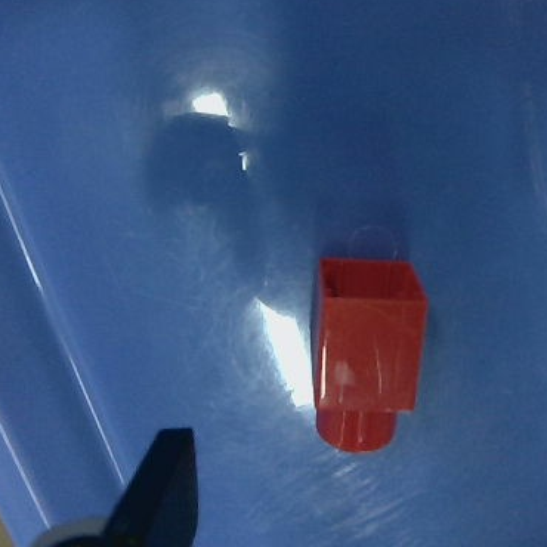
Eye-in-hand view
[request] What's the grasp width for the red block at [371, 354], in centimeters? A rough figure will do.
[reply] Best guess: 3 cm.
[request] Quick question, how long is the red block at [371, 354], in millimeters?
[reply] My estimate is 62 mm.
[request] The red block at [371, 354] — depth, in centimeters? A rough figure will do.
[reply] Somewhere near 20 cm.
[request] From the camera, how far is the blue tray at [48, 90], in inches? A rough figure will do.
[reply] 8 in.
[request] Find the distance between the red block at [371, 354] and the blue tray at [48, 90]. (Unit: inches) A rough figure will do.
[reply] Approximately 5 in.
